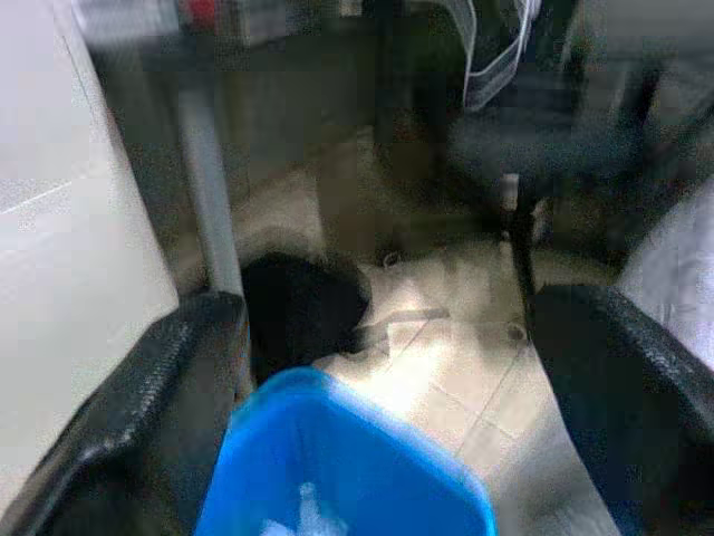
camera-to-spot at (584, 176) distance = 95.3 cm
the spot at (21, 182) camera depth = 33.0 cm
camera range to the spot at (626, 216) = 100.5 cm
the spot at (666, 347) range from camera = 6.8 cm
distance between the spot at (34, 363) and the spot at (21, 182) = 17.7 cm
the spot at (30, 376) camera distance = 41.6 cm
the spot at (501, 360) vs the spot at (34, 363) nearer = The spot at (34, 363)
